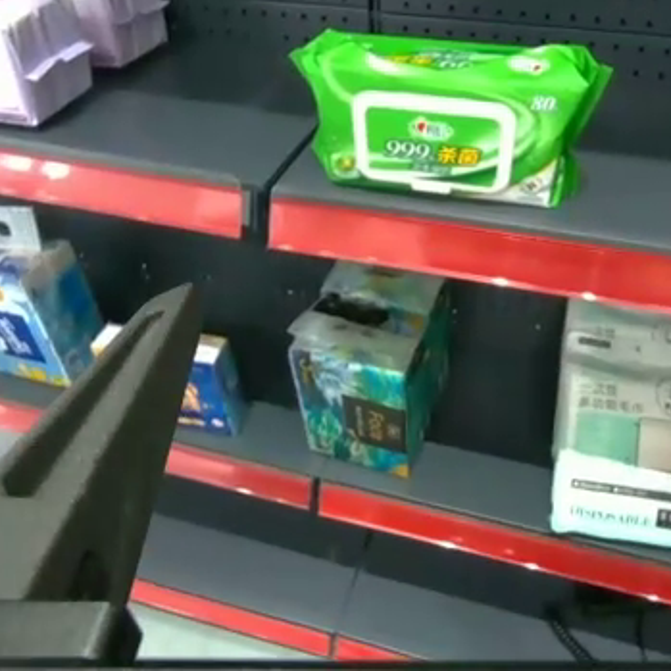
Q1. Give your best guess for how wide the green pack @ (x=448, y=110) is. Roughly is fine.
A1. 108 mm.

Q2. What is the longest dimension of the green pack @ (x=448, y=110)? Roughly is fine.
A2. 189 mm.

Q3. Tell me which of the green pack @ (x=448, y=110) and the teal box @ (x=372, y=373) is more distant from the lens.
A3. The teal box.

